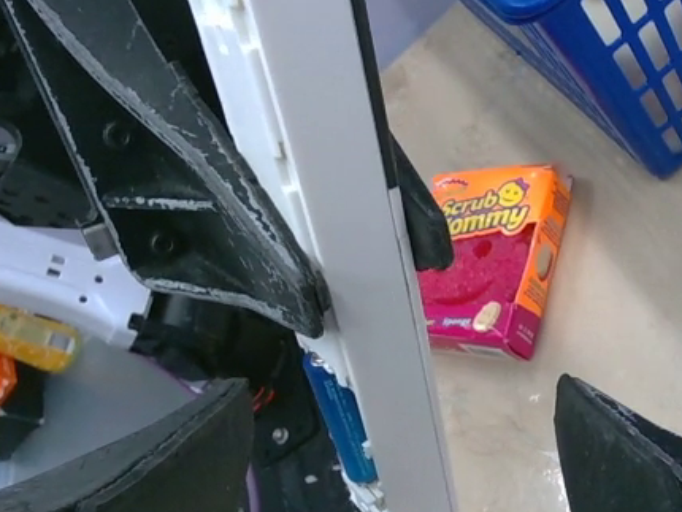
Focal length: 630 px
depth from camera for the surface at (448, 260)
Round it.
~0.13 m
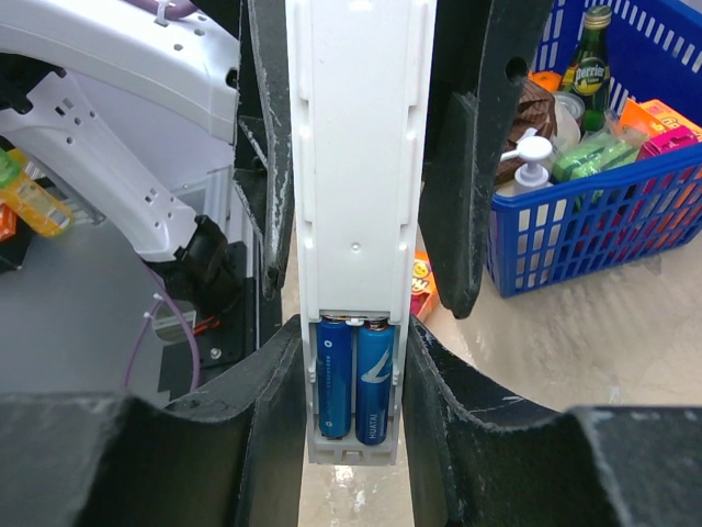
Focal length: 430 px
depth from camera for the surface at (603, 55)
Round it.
~0.51 m
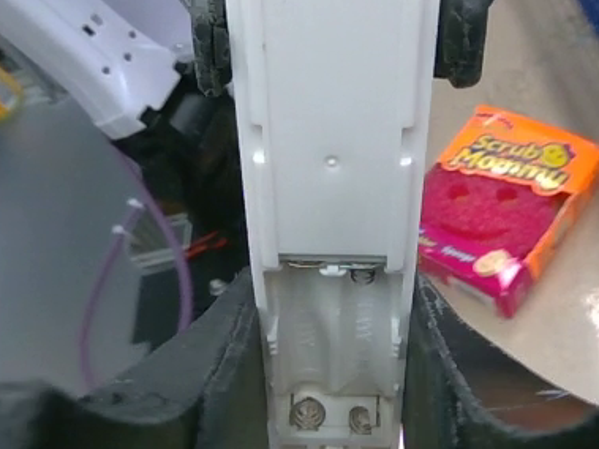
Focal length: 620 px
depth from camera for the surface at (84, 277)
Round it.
~0.59 m
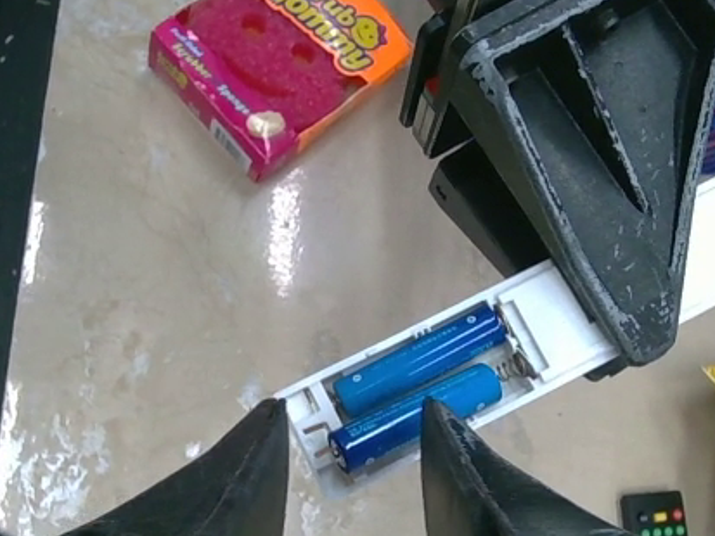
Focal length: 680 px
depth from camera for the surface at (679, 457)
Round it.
~0.50 m
